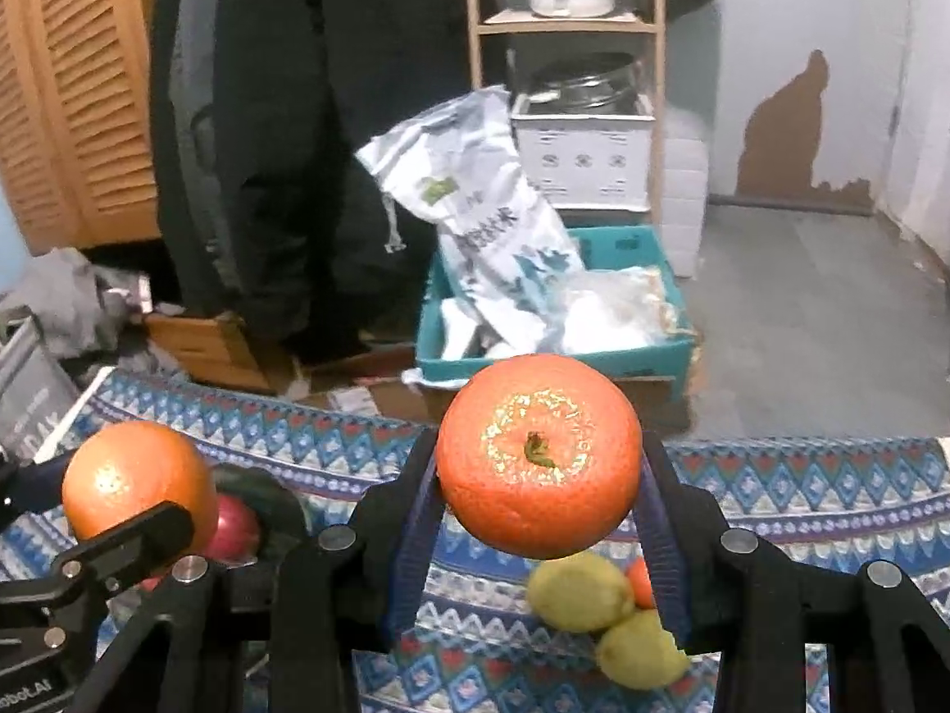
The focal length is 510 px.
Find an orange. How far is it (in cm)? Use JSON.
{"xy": [538, 448], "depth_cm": 8.8}
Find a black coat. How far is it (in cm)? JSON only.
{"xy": [343, 19], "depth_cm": 54.7}
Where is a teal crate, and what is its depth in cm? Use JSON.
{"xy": [625, 244], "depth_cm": 79.9}
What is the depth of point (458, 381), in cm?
61.7
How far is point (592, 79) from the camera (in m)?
0.804
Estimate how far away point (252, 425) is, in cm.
50.3
